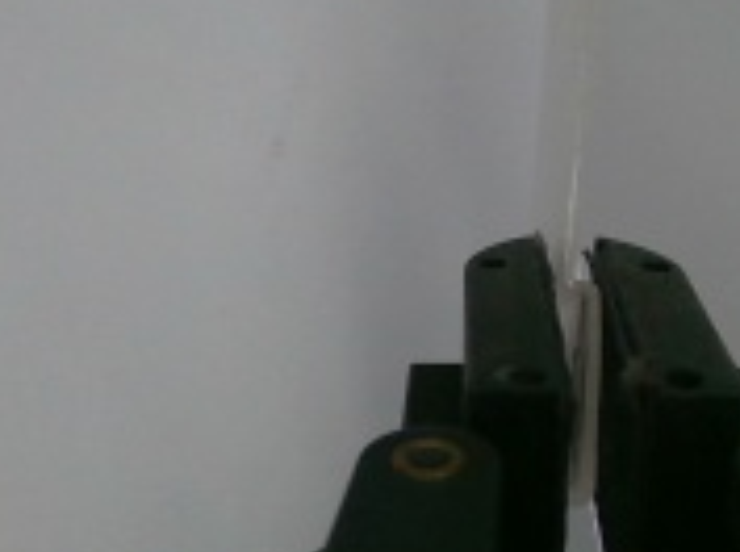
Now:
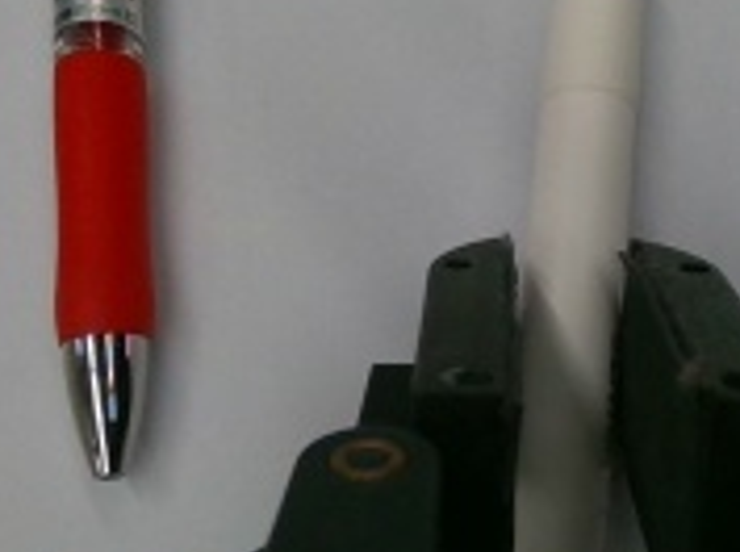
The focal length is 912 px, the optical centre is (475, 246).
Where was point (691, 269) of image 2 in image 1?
on the gripper
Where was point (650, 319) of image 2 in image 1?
on the gripper
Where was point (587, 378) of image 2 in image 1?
moved
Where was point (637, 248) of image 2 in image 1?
on the gripper
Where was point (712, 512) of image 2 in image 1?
on the gripper
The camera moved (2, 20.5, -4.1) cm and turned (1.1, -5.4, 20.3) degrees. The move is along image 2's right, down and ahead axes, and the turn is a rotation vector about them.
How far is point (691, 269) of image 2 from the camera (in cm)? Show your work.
Match in image 1: it moves with the camera, so can't triangulate
Estimated depth ≈ 8.7 cm
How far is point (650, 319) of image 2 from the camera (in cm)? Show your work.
Match in image 1: it moves with the camera, so can't triangulate
Estimated depth ≈ 8.1 cm
